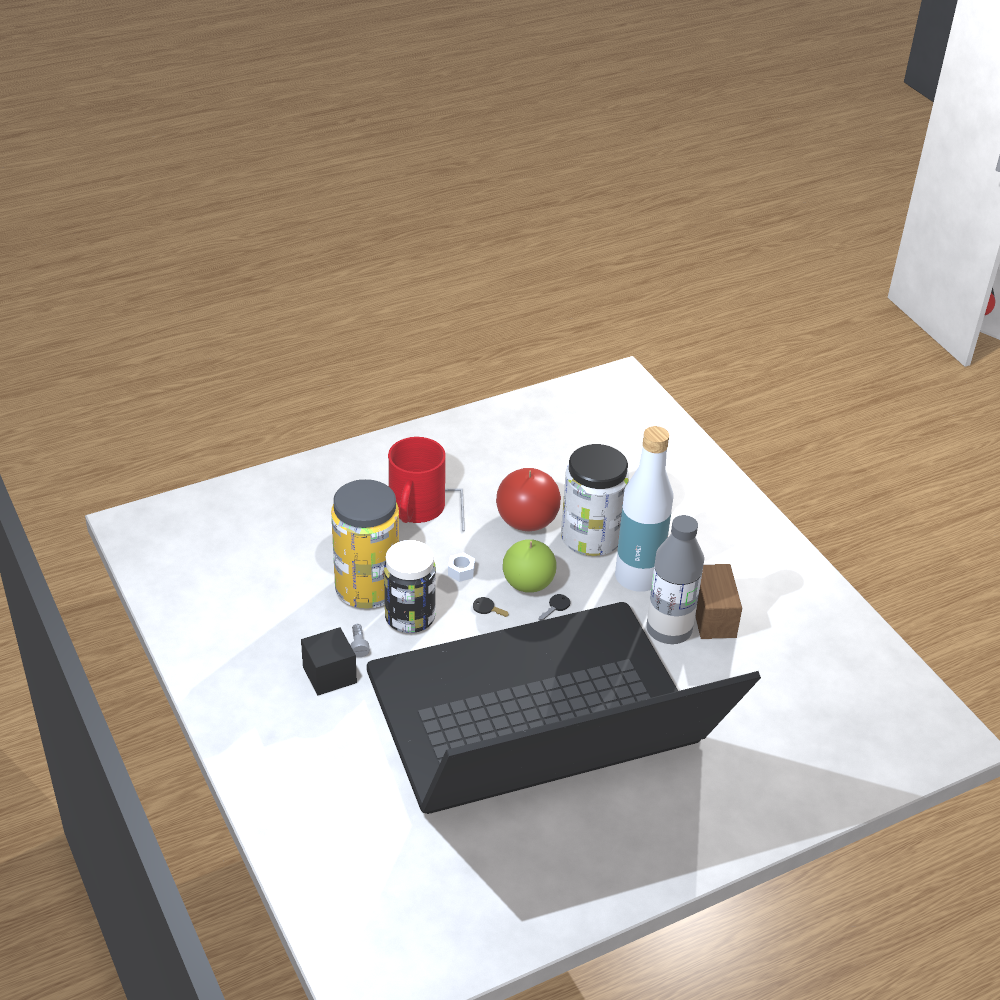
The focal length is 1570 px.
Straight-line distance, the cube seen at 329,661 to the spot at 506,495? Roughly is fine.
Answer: about 0.3 metres
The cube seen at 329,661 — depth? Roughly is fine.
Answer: about 1.8 metres
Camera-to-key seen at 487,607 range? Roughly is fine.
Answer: about 1.9 metres
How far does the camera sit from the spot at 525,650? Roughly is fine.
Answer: about 1.9 metres
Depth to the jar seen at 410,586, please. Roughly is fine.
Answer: about 1.9 metres
